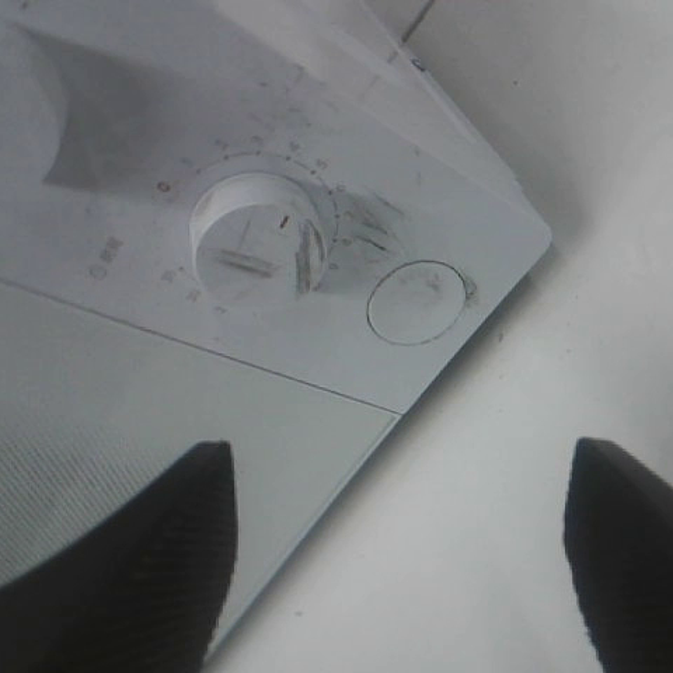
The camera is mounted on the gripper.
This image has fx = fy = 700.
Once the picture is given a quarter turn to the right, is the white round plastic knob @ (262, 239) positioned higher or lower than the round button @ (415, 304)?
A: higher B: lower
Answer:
A: higher
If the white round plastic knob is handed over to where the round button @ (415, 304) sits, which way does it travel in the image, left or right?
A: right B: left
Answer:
A: right
